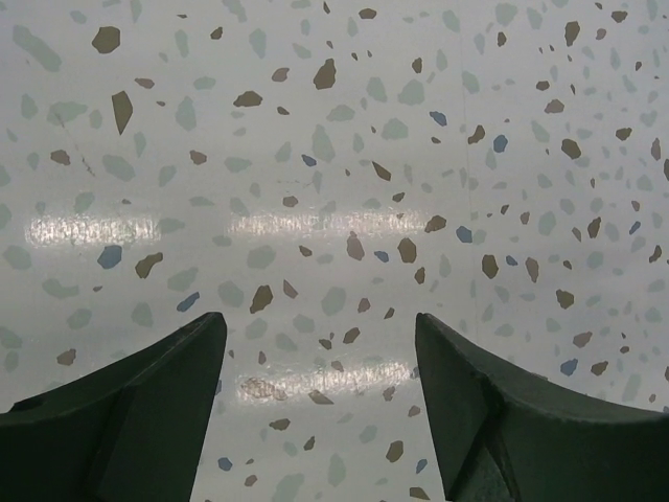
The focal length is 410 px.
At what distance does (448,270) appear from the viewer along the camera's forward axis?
1.015 feet

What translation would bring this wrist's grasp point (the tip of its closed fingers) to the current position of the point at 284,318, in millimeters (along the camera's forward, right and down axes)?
(127, -30, 19)

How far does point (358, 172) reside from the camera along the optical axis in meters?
0.293

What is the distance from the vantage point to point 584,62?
353mm

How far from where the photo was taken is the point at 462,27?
12.62 inches

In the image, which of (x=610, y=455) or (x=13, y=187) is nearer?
(x=610, y=455)

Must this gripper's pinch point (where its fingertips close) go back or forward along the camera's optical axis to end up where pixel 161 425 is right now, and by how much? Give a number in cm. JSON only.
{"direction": "back", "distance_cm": 5.4}

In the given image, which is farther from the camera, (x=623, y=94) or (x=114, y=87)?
(x=623, y=94)

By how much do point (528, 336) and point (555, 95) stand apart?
20.4 cm

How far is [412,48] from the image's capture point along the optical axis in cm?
30.8

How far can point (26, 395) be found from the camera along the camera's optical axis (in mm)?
234

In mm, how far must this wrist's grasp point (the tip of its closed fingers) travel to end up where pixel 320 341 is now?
138

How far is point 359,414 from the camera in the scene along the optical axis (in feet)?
0.940

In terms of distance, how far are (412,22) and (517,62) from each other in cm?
9.7

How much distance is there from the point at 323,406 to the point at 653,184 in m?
0.354

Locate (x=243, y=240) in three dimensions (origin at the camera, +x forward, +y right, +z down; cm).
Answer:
(27.0, -6.5, -1.0)

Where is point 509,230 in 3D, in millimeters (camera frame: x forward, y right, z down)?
(325, 135, -19)

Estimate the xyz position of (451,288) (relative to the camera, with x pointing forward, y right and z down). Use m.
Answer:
(0.309, 0.083, 0.026)

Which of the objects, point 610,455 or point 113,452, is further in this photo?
point 113,452

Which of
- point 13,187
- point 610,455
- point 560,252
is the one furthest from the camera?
point 560,252

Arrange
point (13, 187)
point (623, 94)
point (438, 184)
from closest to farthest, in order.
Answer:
point (13, 187) → point (438, 184) → point (623, 94)

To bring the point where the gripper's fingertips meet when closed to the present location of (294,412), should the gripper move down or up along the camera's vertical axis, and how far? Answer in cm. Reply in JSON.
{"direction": "down", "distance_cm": 8.2}

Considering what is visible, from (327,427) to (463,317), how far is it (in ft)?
0.423

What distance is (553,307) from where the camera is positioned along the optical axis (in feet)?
1.096

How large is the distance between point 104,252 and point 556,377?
0.349 m

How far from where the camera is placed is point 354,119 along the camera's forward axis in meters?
0.294

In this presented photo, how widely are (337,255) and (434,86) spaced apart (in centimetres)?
15.2
